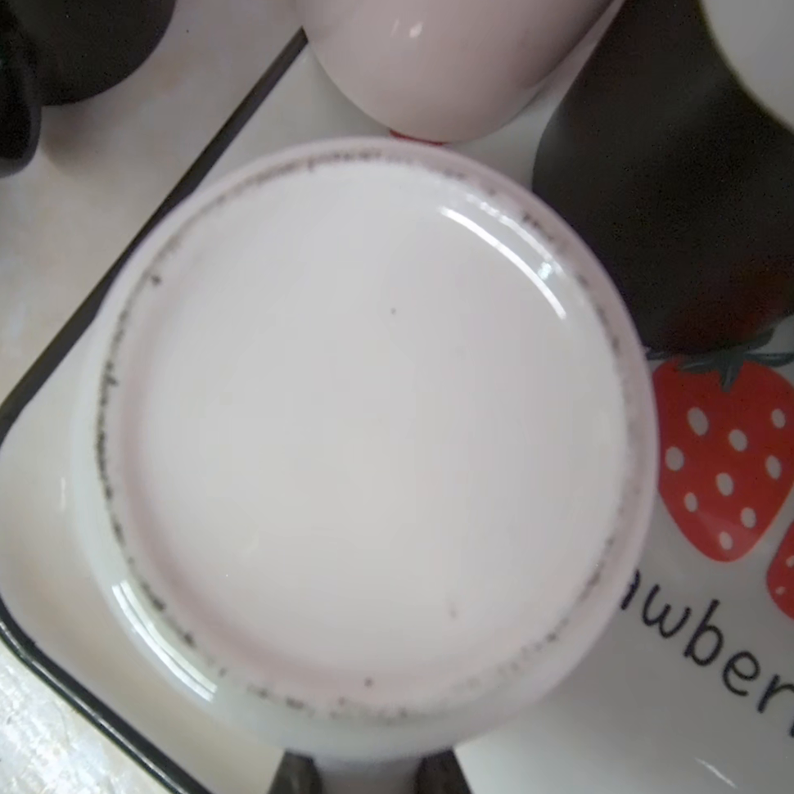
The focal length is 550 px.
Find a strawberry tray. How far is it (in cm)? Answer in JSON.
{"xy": [666, 782], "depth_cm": 14.4}
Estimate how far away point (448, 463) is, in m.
0.072
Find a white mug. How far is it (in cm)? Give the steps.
Location: (370, 432)
Opposite edges: (319, 142), (434, 751)
Size in the image = √((434 − 319)² + (751 − 142)²) = 620 px
True size ≈ 7.6 cm
Distance = focal length × true size ÷ size in the image = 550 × 7.6 ÷ 620 = 6.7 cm
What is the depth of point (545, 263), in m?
0.075
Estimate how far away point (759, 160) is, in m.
0.096
